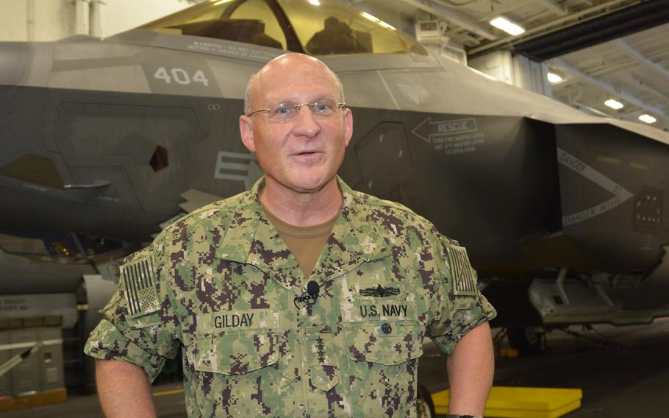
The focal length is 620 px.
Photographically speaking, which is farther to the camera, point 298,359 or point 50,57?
point 50,57

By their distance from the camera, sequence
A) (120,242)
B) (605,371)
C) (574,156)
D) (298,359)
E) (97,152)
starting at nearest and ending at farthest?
(298,359) → (97,152) → (120,242) → (574,156) → (605,371)

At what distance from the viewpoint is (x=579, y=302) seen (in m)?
5.82

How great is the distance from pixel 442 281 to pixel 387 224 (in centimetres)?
24

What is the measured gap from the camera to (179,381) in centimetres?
1022

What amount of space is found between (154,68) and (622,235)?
3.99 metres

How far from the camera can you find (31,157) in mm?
2904

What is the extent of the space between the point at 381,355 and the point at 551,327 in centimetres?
486

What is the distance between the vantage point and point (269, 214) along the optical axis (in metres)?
1.84

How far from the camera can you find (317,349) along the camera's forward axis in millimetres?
1649

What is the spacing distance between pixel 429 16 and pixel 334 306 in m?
11.4

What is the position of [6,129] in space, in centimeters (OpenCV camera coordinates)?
(-150, -36, 282)

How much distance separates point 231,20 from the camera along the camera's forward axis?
3.87 m

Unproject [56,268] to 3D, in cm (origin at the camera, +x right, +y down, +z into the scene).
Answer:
(-419, 89, 932)

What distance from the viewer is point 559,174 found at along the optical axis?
4766mm

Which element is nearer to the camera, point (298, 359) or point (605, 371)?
point (298, 359)

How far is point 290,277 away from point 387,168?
7.85 feet

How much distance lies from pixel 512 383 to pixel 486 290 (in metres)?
1.34

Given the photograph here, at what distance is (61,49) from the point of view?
3.21m

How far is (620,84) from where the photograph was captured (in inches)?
704

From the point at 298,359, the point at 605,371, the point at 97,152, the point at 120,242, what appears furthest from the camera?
the point at 605,371

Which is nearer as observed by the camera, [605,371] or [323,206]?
[323,206]

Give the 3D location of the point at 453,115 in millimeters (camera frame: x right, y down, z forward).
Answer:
(858, -668, 4438)
